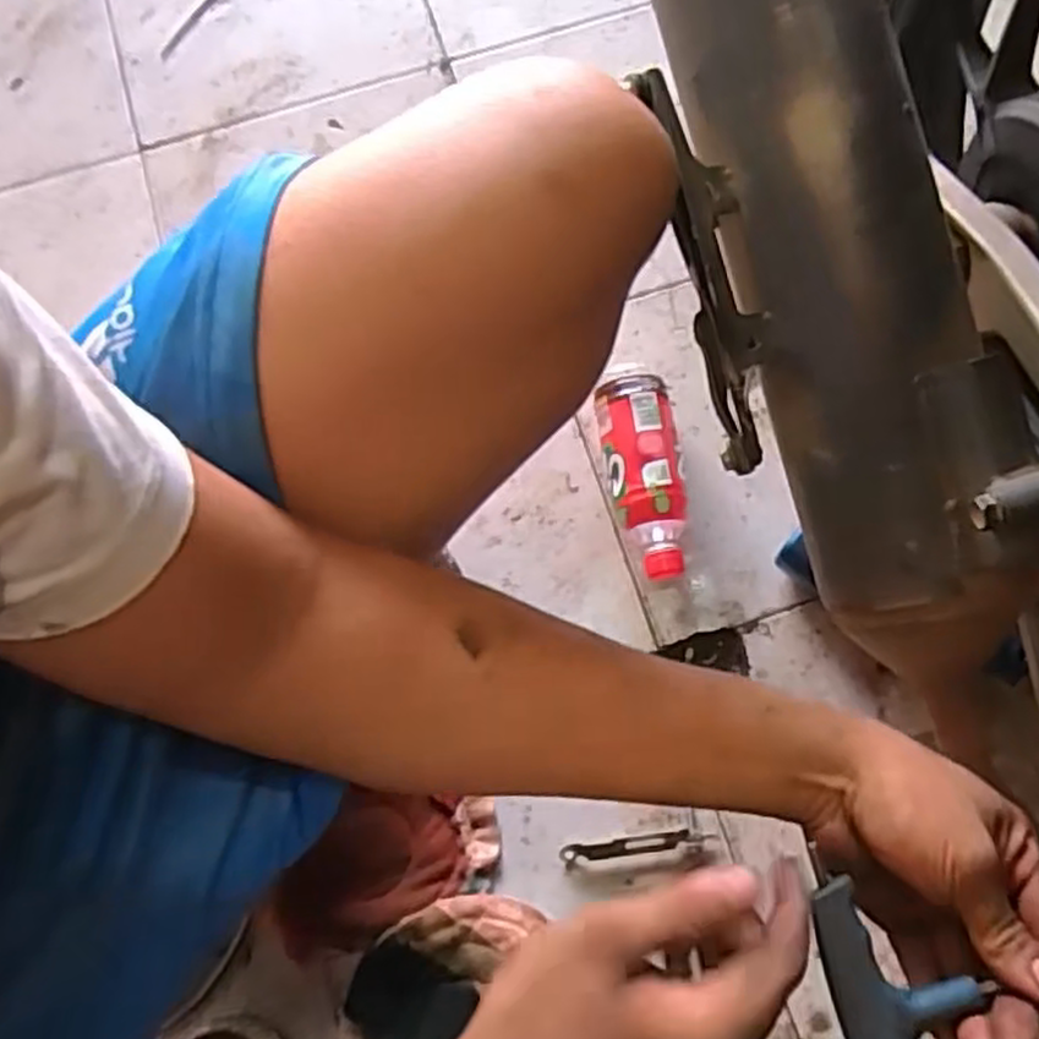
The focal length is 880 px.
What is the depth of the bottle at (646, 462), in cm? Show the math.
Endpoints: (623, 369), (666, 584)
True size ~ 17.1 cm
Size in the image = sqrt((666 - 623)**2 + (584 - 369)**2) = 219 px
Depth = focal length * true size / size in the image = 880 * 17.1 / 219 = 68.7 cm
